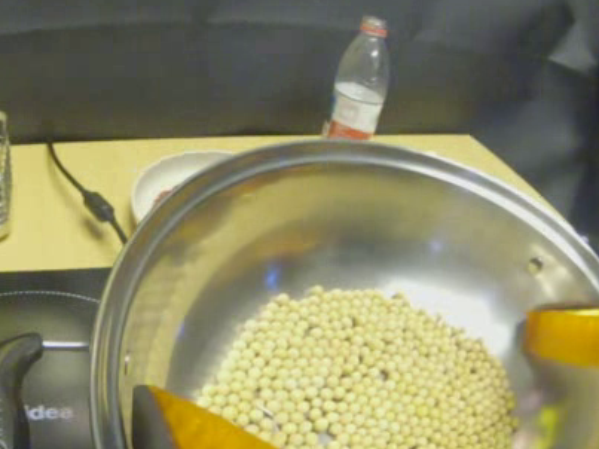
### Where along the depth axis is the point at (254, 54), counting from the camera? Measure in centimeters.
It's 61.5 centimeters away.

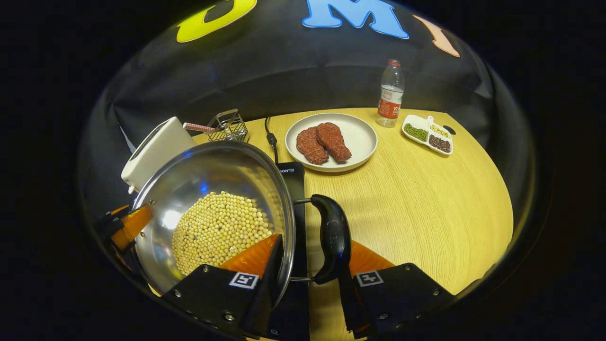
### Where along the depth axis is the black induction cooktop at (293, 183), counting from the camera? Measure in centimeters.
It's 23.8 centimeters away.

